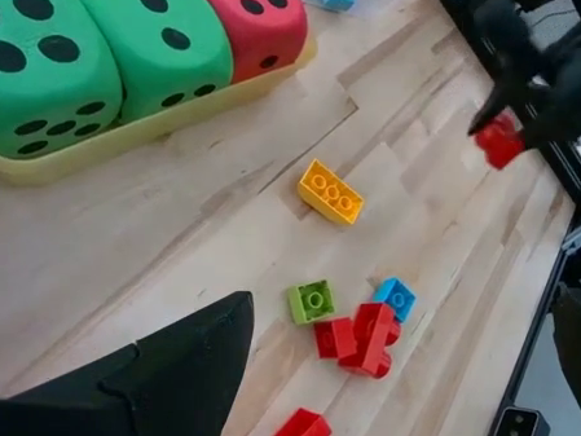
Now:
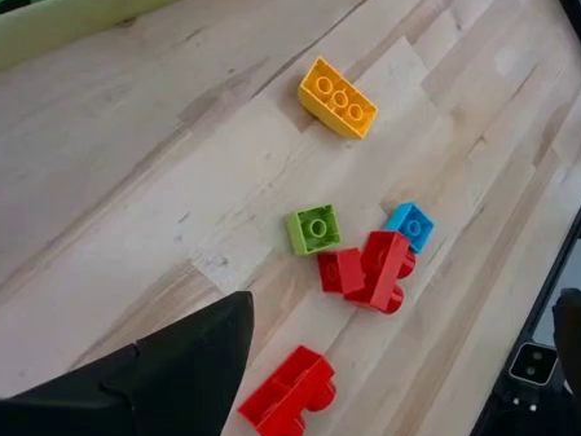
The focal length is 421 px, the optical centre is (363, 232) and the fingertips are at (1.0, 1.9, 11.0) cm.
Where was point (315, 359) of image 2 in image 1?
[314, 418]
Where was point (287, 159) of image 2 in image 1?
[289, 242]
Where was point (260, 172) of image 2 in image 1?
[266, 253]
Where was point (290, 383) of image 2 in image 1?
out of view
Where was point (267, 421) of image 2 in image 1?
out of view
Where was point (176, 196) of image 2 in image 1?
[196, 273]
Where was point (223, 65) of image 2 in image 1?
[237, 167]
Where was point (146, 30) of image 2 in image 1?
[179, 143]
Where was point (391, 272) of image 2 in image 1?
[379, 339]
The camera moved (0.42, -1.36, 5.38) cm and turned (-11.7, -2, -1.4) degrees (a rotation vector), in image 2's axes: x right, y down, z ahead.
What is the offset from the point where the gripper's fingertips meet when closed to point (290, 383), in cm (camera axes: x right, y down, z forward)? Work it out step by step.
Match in image 1: out of view, so can't triangulate
Depth by eye ≈ 28.5 cm
Right of the camera = (x − centre x) × depth ÷ focal length = (290 − 363) × 28.5 ÷ 421 = -4.9 cm
Down from the camera = (y − centre y) × depth ÷ focal length = (383 − 232) × 28.5 ÷ 421 = 10.2 cm
From the fingertips = (right, down, depth) − fingertips = (-4.9, 10.2, 28.5) − (1.0, 1.9, 11.0) = (-5.9, 8.3, 17.5) cm
If I closed now, would that point be between the fingertips? no
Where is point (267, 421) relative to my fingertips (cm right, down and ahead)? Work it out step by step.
Match in image 1: out of view, so can't triangulate
Depth by eye ≈ 26.5 cm
Right of the camera = (x − centre x) × depth ÷ focal length = (267 − 363) × 26.5 ÷ 421 = -6.0 cm
Down from the camera = (y − centre y) × depth ÷ focal length = (421 − 232) × 26.5 ÷ 421 = 11.9 cm
From the fingertips = (right, down, depth) − fingertips = (-6.0, 11.9, 26.5) − (1.0, 1.9, 11.0) = (-7.0, 10.0, 15.5) cm
If I closed now, would that point be between the fingertips? no
